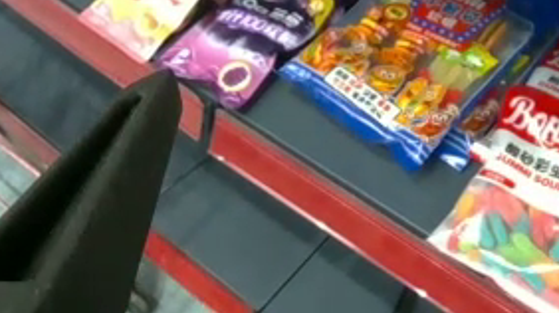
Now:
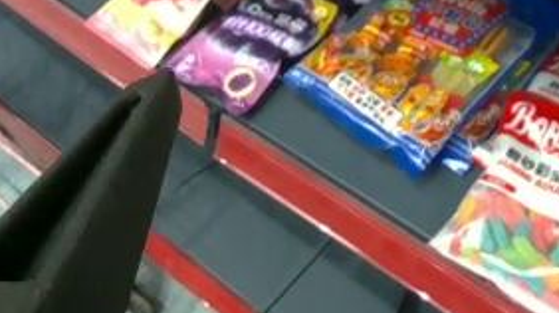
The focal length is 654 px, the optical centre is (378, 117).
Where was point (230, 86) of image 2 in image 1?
[225, 80]
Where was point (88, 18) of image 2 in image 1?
[81, 12]
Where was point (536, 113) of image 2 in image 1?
[535, 108]
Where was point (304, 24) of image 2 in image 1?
[300, 18]
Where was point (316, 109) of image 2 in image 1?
[312, 104]
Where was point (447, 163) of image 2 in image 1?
[444, 158]
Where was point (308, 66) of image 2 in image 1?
[304, 60]
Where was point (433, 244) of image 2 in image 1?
[430, 240]
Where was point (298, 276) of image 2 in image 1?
[294, 273]
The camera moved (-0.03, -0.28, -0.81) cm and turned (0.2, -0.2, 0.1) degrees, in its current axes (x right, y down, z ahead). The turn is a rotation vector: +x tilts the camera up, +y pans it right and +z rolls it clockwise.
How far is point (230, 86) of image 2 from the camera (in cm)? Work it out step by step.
Same point in image 1: (225, 80)
Lens distortion: small
Without the rotation = (225, 80) rotated by (-0.2, 0.2, -0.1) degrees = (227, 83)
Shift in x = 227 - 230 = -3 px, too small to triangulate
Depth by eye ≈ 61.1 cm
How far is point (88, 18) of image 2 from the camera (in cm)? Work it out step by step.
Same point in image 1: (81, 12)
Lens distortion: small
Without the rotation = (81, 12) rotated by (-0.2, 0.2, -0.1) degrees = (84, 15)
Shift in x = 84 - 88 = -4 px, too small to triangulate
Depth by eye ≈ 70.6 cm
